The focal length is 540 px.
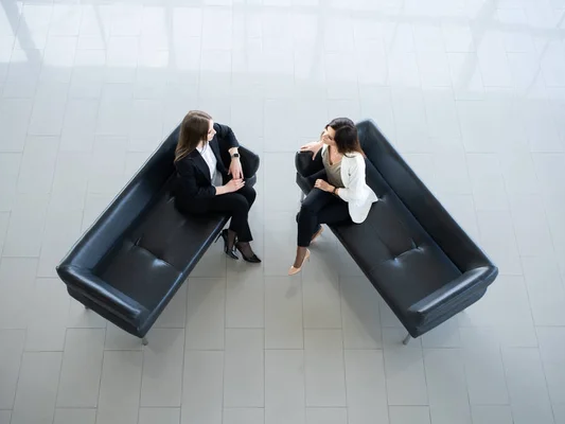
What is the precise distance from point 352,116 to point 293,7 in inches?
52.2

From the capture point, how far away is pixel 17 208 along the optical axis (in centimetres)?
414

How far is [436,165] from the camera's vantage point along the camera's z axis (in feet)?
14.7

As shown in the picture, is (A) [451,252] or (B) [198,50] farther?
(B) [198,50]

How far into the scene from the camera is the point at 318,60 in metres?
4.90

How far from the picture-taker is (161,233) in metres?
3.58

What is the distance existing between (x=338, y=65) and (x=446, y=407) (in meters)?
2.96

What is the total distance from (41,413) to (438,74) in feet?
13.6

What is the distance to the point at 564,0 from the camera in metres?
5.38

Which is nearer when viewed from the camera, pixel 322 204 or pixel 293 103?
pixel 322 204

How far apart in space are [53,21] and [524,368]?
191 inches

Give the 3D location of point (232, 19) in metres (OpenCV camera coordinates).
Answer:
(-0.46, -1.79, 5.05)

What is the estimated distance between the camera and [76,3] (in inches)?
199

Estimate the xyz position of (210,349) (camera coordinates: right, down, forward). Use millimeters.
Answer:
(-490, 933, 3695)

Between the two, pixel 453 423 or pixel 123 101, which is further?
pixel 123 101

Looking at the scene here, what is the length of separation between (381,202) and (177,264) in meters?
1.45

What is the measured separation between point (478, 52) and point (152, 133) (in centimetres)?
306

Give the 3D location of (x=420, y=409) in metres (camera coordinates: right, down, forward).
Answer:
(0.90, 1.30, 3.57)

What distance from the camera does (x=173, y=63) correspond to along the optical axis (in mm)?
4820

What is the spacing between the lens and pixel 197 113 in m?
3.32

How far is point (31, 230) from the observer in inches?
160
